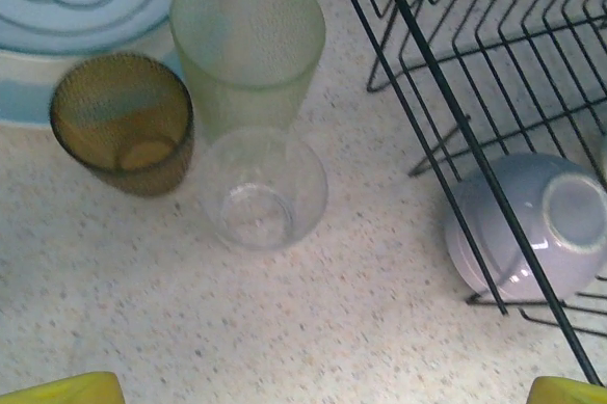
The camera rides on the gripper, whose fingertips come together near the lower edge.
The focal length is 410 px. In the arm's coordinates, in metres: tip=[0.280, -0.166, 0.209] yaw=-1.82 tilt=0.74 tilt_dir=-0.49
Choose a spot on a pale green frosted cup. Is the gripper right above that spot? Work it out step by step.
Pale green frosted cup: pixel (248, 52)
Spot straight below the gripper: (263, 364)
Offset right in the image ~ -0.022 m
Offset up in the image ~ 0.154 m
Image right, in the arm's axes = (cos(yaw), sin(yaw)) = (cos(-1.82), sin(-1.82)) = (-0.247, -0.969)
Image up, in the arm's axes = (-sin(yaw), cos(yaw)) = (0.969, -0.247)
Move = offset right * image right + offset up * image up = -0.022 * (-0.247, -0.969) + 0.154 * (0.969, -0.247) = (0.155, -0.017) m
New position = tip + move = (0.280, -0.166) + (0.155, -0.017) = (0.435, -0.183) m
Length of the move = sqrt(0.155**2 + (-0.017)**2) = 0.156 m
Lined up (within 0.02 m)? 0.156 >= 0.02, so no
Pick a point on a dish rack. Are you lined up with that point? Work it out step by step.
Dish rack: pixel (519, 75)
Spot straight below the gripper: (263, 364)
Offset right in the image ~ 0.225 m
Offset up in the image ~ 0.258 m
Image right, in the arm's axes = (cos(yaw), sin(yaw)) = (cos(-1.82), sin(-1.82)) = (-0.247, -0.969)
Image up, in the arm's axes = (-sin(yaw), cos(yaw)) = (0.969, -0.247)
Move = offset right * image right + offset up * image up = 0.225 * (-0.247, -0.969) + 0.258 * (0.969, -0.247) = (0.194, -0.282) m
New position = tip + move = (0.280, -0.166) + (0.194, -0.282) = (0.474, -0.448) m
Length of the move = sqrt(0.194**2 + (-0.282)**2) = 0.342 m
Lined up (within 0.02 m)? 0.342 >= 0.02, so no
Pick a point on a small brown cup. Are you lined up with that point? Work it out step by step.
Small brown cup: pixel (122, 116)
Spot straight below the gripper: (263, 364)
Offset right in the image ~ -0.103 m
Offset up in the image ~ 0.160 m
Image right, in the arm's axes = (cos(yaw), sin(yaw)) = (cos(-1.82), sin(-1.82)) = (-0.247, -0.969)
Image up, in the arm's axes = (-sin(yaw), cos(yaw)) = (0.969, -0.247)
Move = offset right * image right + offset up * image up = -0.103 * (-0.247, -0.969) + 0.160 * (0.969, -0.247) = (0.180, 0.060) m
New position = tip + move = (0.280, -0.166) + (0.180, 0.060) = (0.460, -0.106) m
Length of the move = sqrt(0.180**2 + 0.060**2) = 0.190 m
Lined up (within 0.02 m)? 0.190 >= 0.02, so no
